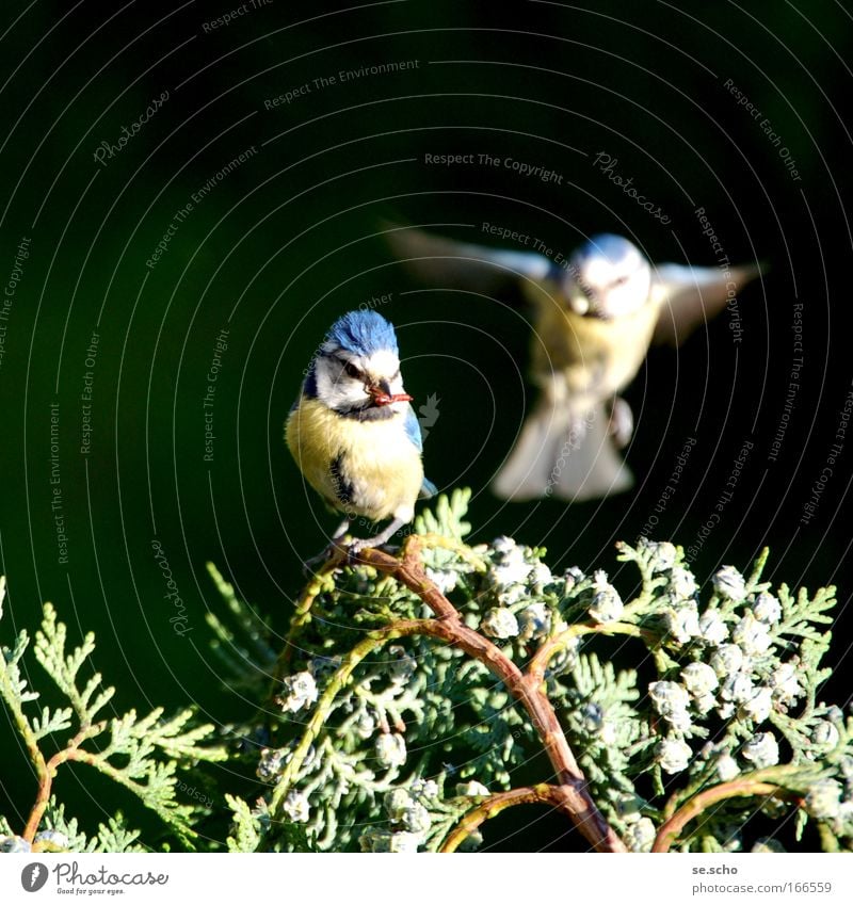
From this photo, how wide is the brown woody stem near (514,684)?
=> About 1.1 cm.
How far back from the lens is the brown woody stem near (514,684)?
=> About 52.3 cm.
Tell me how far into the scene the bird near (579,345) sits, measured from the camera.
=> About 74.9 cm.
